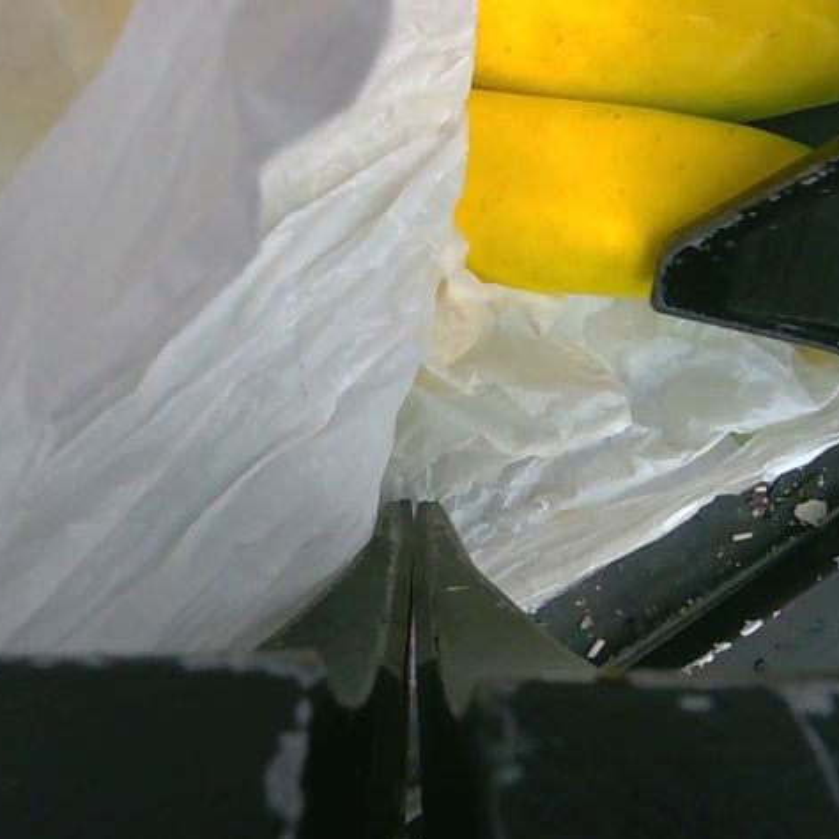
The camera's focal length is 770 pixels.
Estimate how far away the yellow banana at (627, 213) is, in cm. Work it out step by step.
True size: about 3.0 cm
Edge pixels: (619, 295), (638, 108)
Apparent size = sqrt((638 - 619)^2 + (295 - 108)^2) = 188 px
Depth = focal length * true size / apparent size = 770 * 3.0 / 188 = 12.3 cm
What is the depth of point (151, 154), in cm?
10.5
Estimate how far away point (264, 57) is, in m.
0.10
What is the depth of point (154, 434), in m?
0.11
